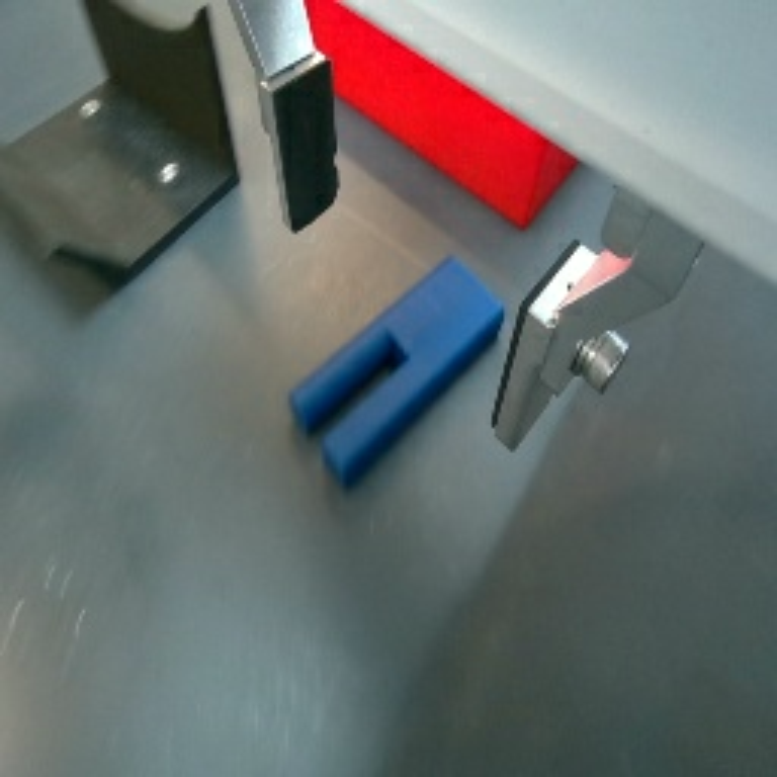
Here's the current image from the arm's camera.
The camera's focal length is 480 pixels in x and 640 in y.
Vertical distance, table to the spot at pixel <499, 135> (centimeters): 3.4
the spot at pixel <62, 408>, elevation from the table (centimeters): 0.0
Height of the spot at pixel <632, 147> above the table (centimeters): 14.6
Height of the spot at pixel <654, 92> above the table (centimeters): 15.2
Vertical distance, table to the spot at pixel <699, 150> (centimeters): 15.0
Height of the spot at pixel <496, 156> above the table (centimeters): 2.5
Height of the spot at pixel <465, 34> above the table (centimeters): 14.5
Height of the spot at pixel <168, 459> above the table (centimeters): 0.0
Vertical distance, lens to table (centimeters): 18.3
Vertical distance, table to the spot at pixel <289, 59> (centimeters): 10.3
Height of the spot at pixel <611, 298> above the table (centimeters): 11.4
